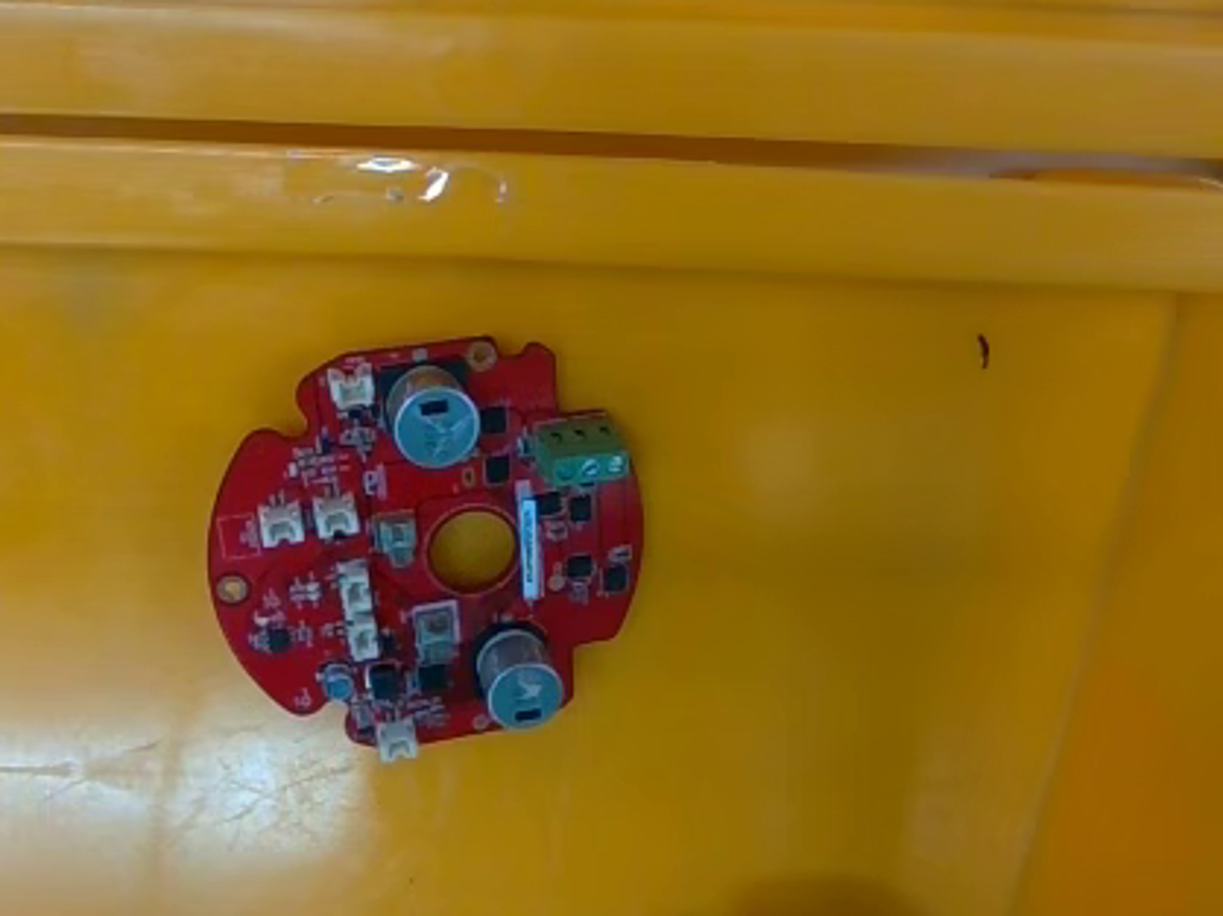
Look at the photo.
20 centimeters: is the round red circuit board at 323,566 wider than that?
No
